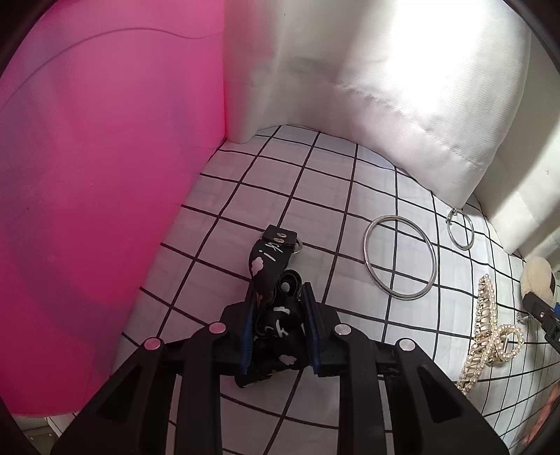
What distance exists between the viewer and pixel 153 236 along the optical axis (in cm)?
13.5

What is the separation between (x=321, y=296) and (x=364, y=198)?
0.318 feet

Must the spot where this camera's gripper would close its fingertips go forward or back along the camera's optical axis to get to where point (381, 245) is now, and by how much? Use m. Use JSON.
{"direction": "forward", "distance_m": 0.023}

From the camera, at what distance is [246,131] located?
206 mm

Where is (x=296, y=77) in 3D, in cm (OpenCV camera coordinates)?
(1.8, -17.0, 18.7)

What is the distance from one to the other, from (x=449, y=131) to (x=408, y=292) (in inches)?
5.33

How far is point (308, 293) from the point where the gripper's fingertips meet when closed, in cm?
3.4

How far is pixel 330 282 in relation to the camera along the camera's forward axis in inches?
5.45

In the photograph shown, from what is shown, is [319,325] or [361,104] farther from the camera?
[361,104]

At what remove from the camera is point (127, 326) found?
0.114 m

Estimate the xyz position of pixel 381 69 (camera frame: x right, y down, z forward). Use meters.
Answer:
(0.096, -0.155, 0.141)

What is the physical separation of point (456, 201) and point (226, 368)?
24.3 cm

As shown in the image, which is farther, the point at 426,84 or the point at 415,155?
the point at 415,155

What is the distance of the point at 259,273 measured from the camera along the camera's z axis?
4.01 inches

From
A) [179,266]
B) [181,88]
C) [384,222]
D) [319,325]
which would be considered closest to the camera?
[319,325]

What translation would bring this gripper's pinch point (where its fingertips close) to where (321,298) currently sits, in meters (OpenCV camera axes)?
(0.027, 0.007, 0.002)

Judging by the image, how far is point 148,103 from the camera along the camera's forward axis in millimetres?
83

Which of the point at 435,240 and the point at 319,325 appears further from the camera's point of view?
the point at 435,240

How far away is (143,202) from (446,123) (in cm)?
23.0

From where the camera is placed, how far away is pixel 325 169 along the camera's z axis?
0.195 meters

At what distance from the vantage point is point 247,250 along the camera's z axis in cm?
15.0

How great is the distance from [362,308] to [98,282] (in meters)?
0.161

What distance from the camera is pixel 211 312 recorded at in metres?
0.126

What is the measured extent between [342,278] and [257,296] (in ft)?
0.215

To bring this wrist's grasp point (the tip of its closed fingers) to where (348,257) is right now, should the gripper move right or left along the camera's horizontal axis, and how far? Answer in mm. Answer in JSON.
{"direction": "right", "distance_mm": 49}

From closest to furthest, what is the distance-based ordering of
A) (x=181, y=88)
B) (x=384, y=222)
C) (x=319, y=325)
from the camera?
(x=319, y=325) → (x=181, y=88) → (x=384, y=222)

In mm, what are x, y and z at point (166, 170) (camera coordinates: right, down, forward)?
(-77, -44, 129)
